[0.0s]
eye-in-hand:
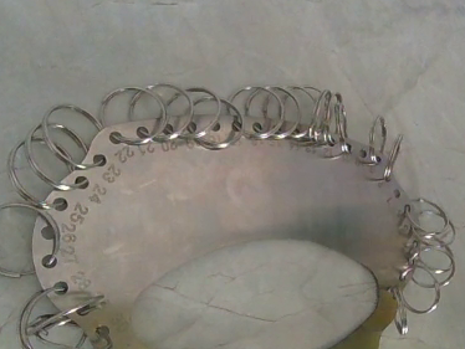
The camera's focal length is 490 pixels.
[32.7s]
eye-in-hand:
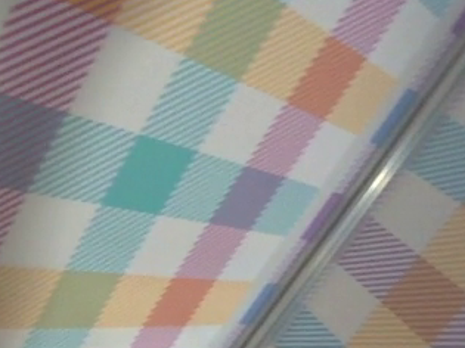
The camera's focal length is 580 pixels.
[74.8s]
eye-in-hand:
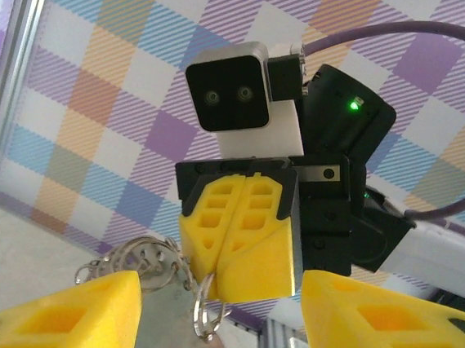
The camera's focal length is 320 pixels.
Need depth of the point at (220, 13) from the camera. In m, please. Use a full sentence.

The z-distance from the camera to the point at (220, 13) is 0.56 meters.

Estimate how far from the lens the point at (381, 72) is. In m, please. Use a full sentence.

From the lens, the point at (381, 72) is about 0.59 meters away.

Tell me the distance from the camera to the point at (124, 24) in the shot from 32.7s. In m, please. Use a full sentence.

The camera sees the point at (124, 24) in the shot from 32.7s at a depth of 0.50 meters.

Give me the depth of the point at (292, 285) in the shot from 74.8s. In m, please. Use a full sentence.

Measured from the camera, the point at (292, 285) in the shot from 74.8s is 0.13 meters away.

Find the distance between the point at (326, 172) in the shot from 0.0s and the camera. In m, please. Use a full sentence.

The distance between the lens and the point at (326, 172) in the shot from 0.0s is 0.22 meters.

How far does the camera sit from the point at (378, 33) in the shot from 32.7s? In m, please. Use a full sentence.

Along the camera's viewing axis, the point at (378, 33) in the shot from 32.7s is 0.73 meters out.

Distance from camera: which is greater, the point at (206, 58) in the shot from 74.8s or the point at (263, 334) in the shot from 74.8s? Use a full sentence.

Of the pair the point at (206, 58) in the shot from 74.8s and the point at (263, 334) in the shot from 74.8s, the one farther out is the point at (263, 334) in the shot from 74.8s.

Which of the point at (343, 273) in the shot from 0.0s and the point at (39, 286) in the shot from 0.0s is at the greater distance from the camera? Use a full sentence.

In terms of distance to the camera, between the point at (343, 273) in the shot from 0.0s and the point at (39, 286) in the shot from 0.0s the larger belongs to the point at (343, 273) in the shot from 0.0s.

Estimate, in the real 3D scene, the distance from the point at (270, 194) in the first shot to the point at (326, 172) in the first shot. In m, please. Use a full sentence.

The point at (270, 194) in the first shot and the point at (326, 172) in the first shot sit about 0.03 meters from each other.

